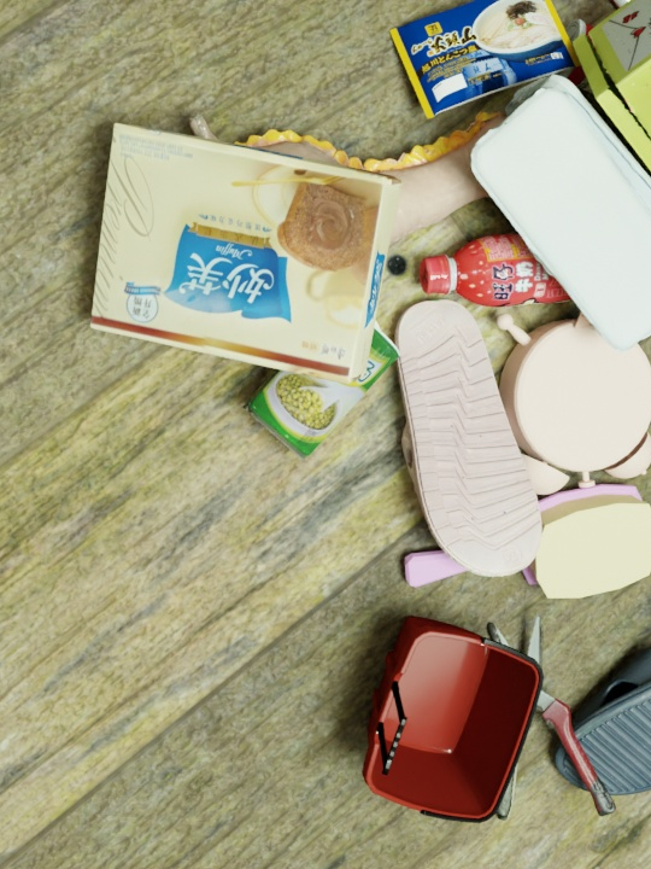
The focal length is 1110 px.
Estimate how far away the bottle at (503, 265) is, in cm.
93.0
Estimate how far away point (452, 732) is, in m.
0.82
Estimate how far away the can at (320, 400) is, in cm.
89.2
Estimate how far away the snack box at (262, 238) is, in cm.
82.2
